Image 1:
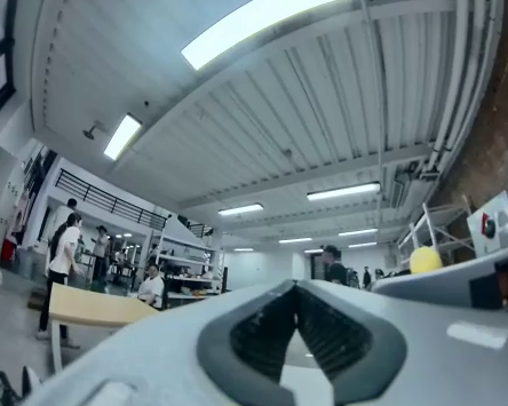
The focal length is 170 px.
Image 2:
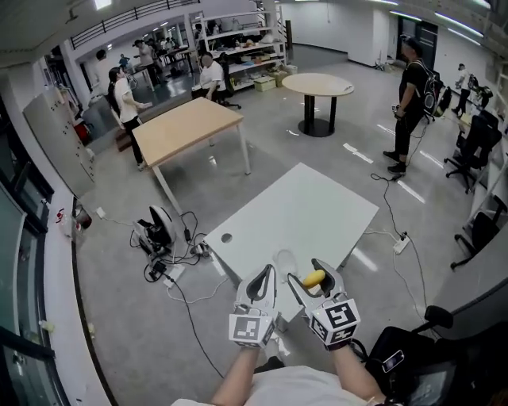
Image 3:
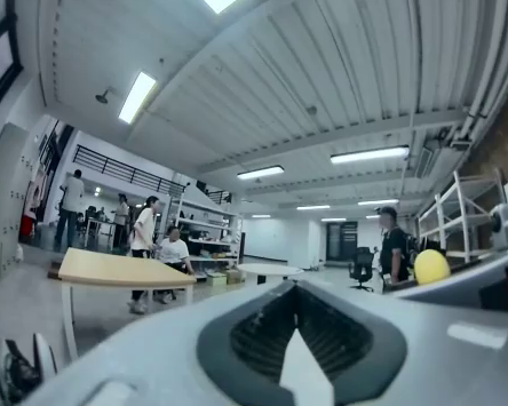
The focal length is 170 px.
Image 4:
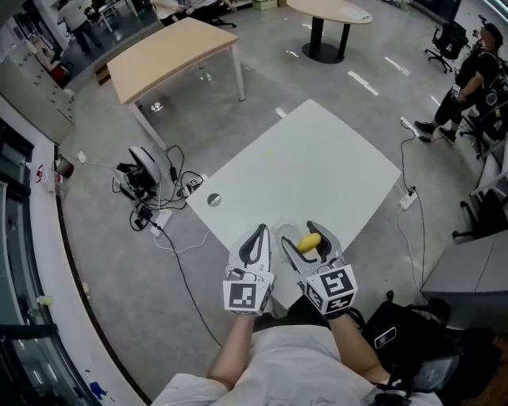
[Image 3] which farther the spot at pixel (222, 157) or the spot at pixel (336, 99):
the spot at pixel (222, 157)
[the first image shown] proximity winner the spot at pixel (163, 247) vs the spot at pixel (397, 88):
the spot at pixel (397, 88)
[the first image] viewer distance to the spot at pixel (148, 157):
2.61 meters
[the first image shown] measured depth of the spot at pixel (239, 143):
2.15 meters
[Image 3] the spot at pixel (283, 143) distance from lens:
2.66 meters
